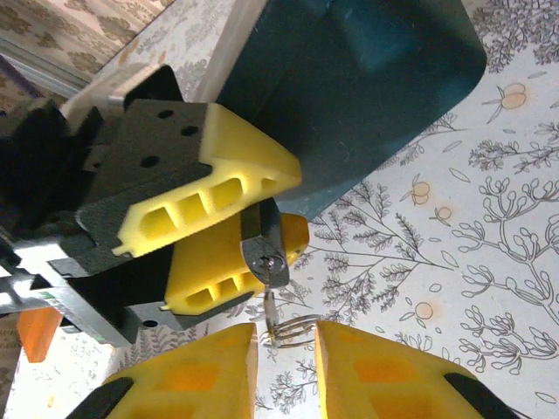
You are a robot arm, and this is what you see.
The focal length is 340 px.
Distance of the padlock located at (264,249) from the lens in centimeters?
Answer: around 11.2 centimetres
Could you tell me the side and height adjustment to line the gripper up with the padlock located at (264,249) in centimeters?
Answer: 0.7 centimetres left, 1.3 centimetres up
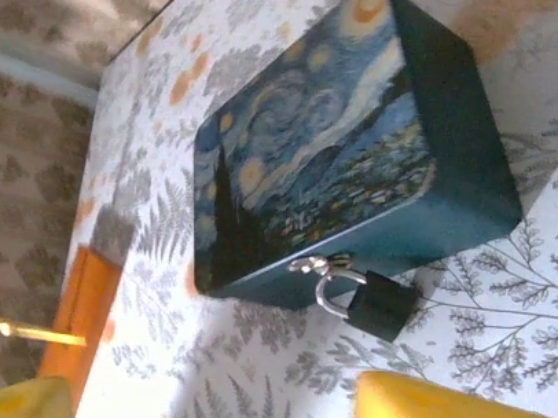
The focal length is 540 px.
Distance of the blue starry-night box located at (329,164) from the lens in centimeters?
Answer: around 26.5 centimetres
